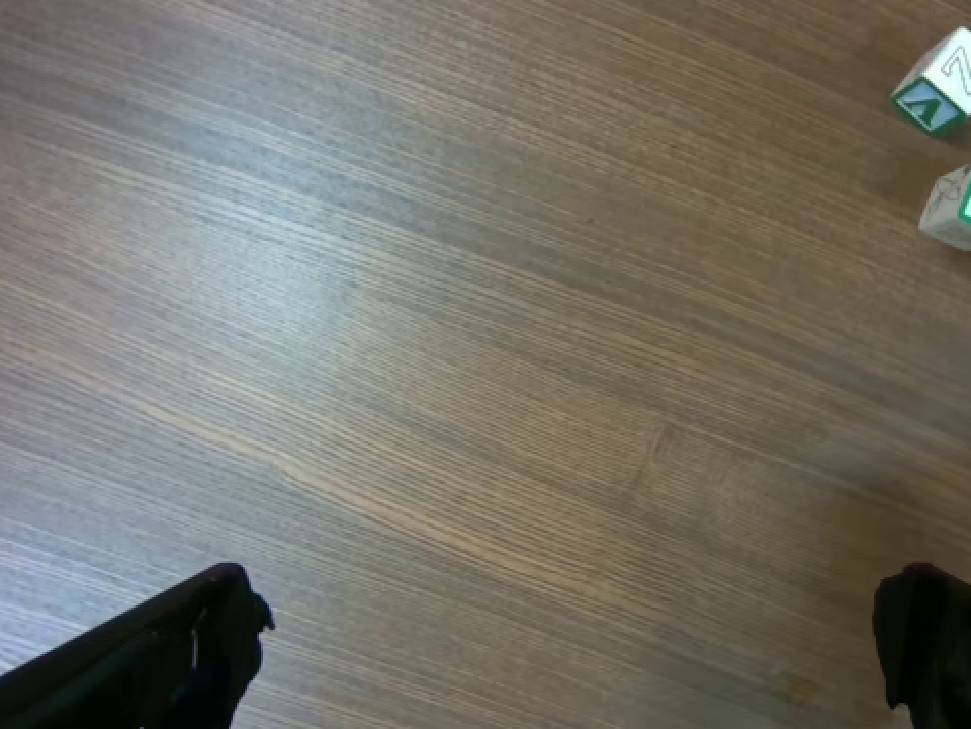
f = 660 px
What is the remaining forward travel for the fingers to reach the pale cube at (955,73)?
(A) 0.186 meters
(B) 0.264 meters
B

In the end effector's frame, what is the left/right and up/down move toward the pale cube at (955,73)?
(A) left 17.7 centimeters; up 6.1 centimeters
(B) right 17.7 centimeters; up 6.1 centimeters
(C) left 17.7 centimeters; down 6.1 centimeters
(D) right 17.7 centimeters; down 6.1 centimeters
B

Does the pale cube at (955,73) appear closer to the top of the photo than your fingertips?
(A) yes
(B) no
A

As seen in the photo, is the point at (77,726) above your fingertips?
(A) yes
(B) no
B

